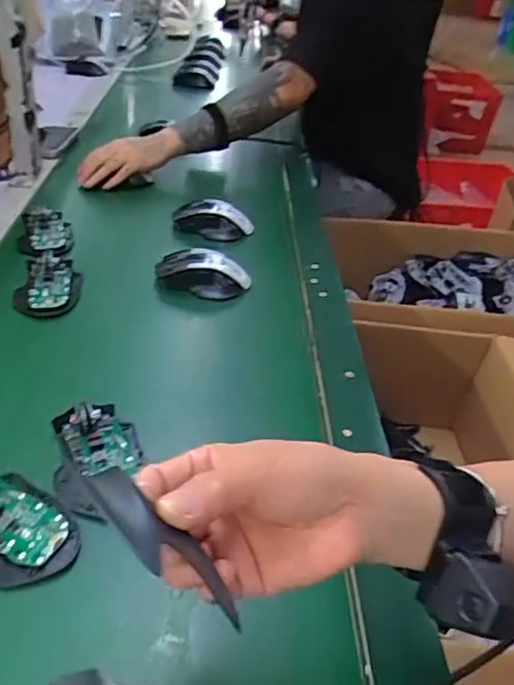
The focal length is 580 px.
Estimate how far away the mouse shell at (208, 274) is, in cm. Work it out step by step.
Opposite edges: (155, 265), (251, 286)
Physical size ≈ 11.8 cm
Size in the image = √((251 - 155)² + (286 - 265)²) = 98 px
Depth = focal length × physical size / size in the image = 580 × 11.8 / 98 = 69.8 cm
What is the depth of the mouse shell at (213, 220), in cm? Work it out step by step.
Opposite edges: (173, 213), (253, 233)
Physical size ≈ 11.7 cm
Size in the image = √((253 - 173)² + (233 - 213)²) = 82 px
Depth = focal length × physical size / size in the image = 580 × 11.7 / 82 = 82.8 cm
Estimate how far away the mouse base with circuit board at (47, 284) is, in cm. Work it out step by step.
Opposite edges: (13, 292), (81, 292)
Physical size ≈ 8.0 cm
Size in the image = 81 - 13 = 68 px
Depth = focal length × physical size / size in the image = 580 × 8.0 / 68 = 68.2 cm
